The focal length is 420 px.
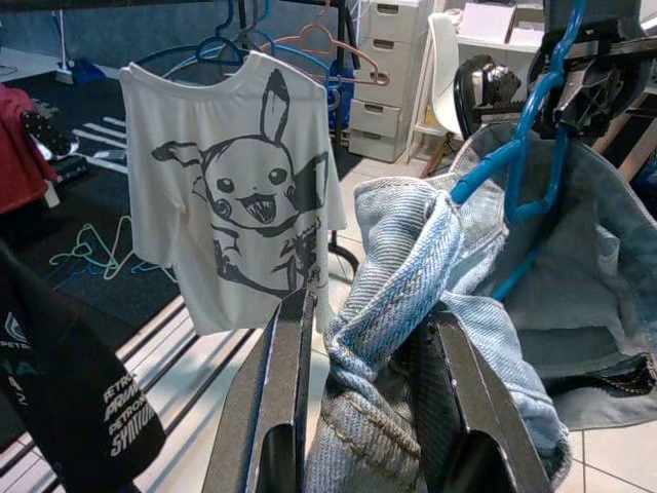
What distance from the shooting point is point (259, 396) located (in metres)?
0.073

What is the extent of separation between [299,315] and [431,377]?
0.094 feet

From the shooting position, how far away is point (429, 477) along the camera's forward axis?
78mm

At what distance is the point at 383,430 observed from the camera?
8.0 cm

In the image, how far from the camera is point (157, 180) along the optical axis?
0.745 meters

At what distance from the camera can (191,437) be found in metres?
0.941

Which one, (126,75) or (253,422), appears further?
(126,75)

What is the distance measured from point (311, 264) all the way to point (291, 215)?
4.53 inches

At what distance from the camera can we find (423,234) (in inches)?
4.03

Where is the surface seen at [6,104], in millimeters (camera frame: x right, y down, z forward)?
(-1046, -439, 1327)

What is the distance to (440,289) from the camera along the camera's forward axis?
9.0 cm

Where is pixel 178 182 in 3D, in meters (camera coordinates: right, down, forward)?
(-0.279, -0.107, 0.747)

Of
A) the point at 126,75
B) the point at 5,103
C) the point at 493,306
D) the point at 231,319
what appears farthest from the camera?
the point at 5,103

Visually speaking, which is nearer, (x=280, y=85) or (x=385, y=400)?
(x=385, y=400)

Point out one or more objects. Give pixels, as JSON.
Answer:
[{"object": "black garment", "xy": [73, 402]}]

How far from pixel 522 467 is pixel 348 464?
36 millimetres

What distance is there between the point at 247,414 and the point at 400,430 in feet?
0.100

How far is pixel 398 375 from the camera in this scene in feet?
0.290
